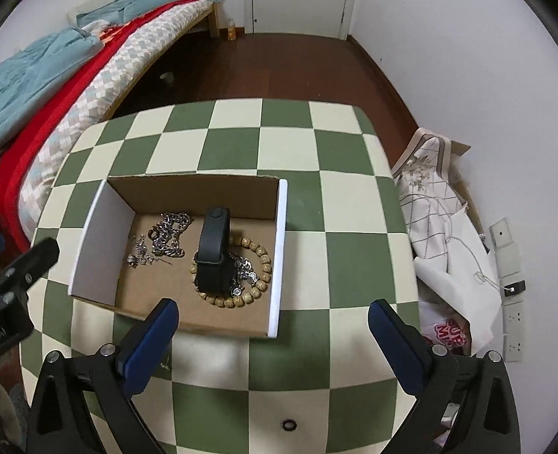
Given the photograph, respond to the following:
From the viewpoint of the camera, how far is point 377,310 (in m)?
0.10

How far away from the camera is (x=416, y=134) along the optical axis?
0.55 m

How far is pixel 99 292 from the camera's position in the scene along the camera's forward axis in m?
0.17

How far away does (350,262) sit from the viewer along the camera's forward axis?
9.03 inches

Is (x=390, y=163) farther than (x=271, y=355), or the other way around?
(x=390, y=163)

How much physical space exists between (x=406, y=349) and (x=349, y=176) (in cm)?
23.8

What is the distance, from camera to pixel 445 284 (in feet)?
1.44

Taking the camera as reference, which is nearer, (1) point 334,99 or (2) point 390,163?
(2) point 390,163

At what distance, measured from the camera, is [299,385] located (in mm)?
175

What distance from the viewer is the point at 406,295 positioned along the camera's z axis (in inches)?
8.47

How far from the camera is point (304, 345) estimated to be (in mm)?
193

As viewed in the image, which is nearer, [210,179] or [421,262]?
[210,179]

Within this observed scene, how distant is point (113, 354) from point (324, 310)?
18.7 cm

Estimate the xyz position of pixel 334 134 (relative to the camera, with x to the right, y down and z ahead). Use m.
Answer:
(0.081, -0.136, 0.308)

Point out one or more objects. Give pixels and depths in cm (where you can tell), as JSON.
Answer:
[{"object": "black wristband", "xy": [213, 254], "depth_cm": 17.4}, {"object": "wooden bead bracelet", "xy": [260, 276]}, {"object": "small black ring", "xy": [289, 425]}, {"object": "green-and-cream checked table", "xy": [293, 150], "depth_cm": 28.9}]

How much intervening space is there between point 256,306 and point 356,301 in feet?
0.32

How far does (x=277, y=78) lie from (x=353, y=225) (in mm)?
1256

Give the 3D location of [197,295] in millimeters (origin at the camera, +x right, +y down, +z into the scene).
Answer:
(-80, 66, 207)
